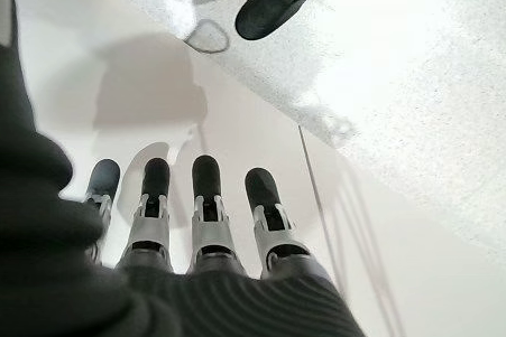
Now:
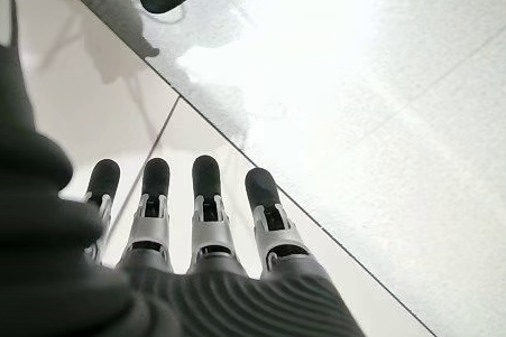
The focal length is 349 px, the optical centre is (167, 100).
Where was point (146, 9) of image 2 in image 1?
[242, 37]
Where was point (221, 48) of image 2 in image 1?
[331, 65]
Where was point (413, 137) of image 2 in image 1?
out of view
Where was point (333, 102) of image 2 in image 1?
[482, 109]
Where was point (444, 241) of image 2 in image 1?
out of view
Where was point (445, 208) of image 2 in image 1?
out of view
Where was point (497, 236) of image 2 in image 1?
out of view
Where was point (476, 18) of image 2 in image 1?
out of view
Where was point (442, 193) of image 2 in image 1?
out of view
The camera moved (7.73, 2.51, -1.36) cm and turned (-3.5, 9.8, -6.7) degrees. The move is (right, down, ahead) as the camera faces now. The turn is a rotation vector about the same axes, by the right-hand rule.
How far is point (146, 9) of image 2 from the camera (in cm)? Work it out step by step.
Match in image 1: (242, 37)
Lens distortion: small
Corrected for the turn = (242, 37) rotated by (3.5, -9.8, 6.7) degrees = (190, 22)
Disparity in x = 190 - 146 = 44 px
Pixels from centre = 190 - 167 = 23 px
Depth = (focal length * move right - pixels from centre * move ahead) / disparity = (349 * 7.73 - 23 * (-1.36)) / 44 = (2697.77 - (-31.28)) / 44 = 2729.05 / 44 = 62.0 cm
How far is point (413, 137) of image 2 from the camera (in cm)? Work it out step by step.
Match in image 1: out of view, so can't triangulate
Estimated depth: about 64.6 cm
